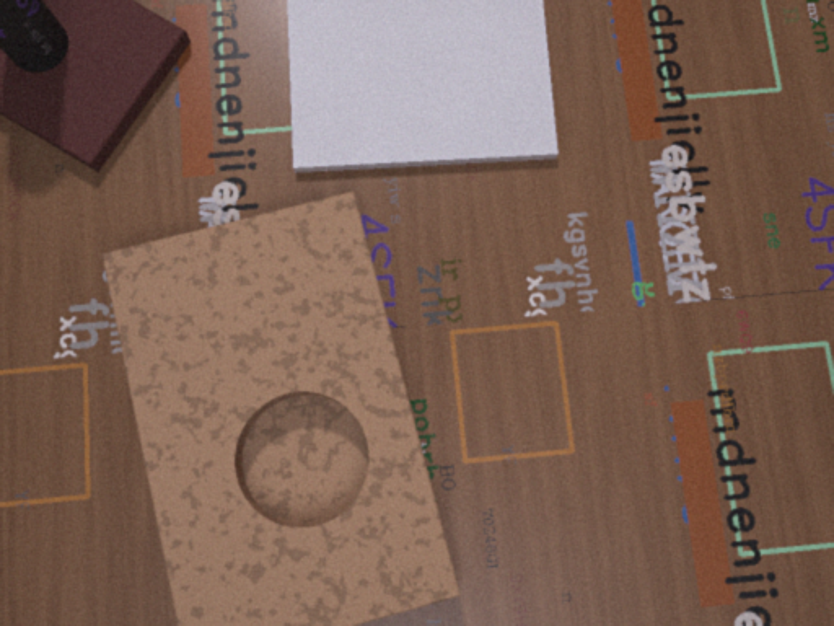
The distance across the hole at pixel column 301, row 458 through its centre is 4.1 centimetres.
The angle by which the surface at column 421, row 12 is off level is 0 degrees.
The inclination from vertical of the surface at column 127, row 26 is 90 degrees.
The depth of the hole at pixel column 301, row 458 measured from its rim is 1.2 centimetres.
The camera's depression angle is 79 degrees.
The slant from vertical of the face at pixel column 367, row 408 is 90 degrees.
